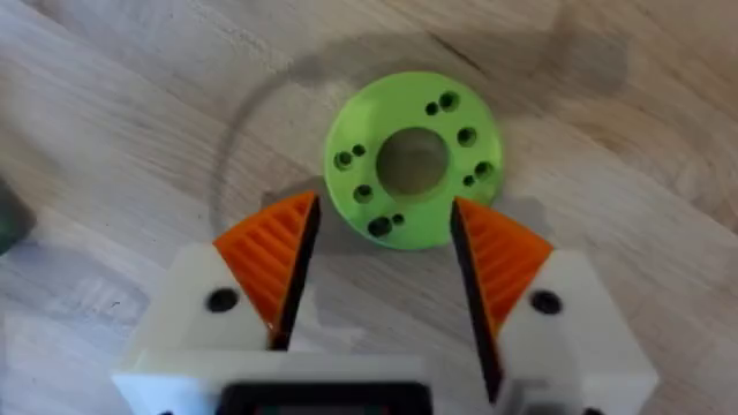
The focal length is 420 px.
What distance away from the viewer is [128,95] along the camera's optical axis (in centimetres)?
21.9

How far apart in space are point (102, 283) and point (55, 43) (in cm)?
13.1

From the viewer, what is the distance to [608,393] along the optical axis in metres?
0.092

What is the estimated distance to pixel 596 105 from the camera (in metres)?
0.221

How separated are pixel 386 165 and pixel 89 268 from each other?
0.590ft

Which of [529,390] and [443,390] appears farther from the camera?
[443,390]

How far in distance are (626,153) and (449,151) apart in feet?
0.326

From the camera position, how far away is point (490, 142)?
20.5 cm

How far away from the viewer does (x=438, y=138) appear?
22.0 cm

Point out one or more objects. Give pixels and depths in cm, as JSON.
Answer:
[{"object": "green disc", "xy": [412, 160], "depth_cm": 22.3}]

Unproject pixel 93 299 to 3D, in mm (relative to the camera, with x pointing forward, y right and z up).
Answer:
(245, -163, -57)

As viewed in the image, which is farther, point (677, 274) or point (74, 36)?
point (677, 274)

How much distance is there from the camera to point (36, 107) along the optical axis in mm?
220

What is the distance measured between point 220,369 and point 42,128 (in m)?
0.191

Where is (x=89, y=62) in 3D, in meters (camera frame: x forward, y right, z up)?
(0.215, -0.146, 0.071)

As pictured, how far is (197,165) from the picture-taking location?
22.7cm

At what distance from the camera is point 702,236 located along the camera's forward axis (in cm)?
23.8

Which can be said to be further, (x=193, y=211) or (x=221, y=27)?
(x=193, y=211)
